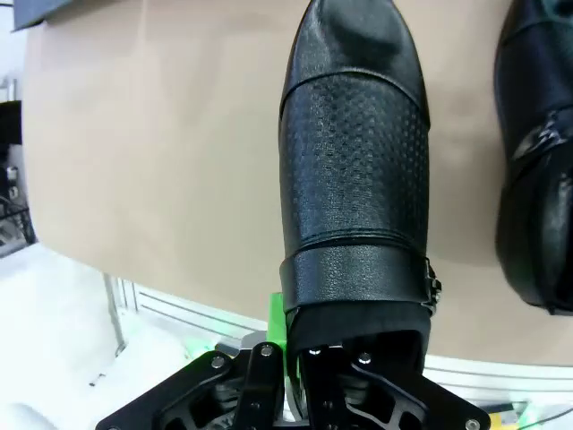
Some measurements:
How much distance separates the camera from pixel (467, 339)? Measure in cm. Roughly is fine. around 27 cm
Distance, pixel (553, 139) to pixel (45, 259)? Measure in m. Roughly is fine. around 1.80 m
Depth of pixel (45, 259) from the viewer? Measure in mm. around 1292 mm
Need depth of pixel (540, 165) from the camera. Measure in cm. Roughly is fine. around 15 cm
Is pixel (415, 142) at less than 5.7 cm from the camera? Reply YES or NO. NO
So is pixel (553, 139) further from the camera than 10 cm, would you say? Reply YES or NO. YES
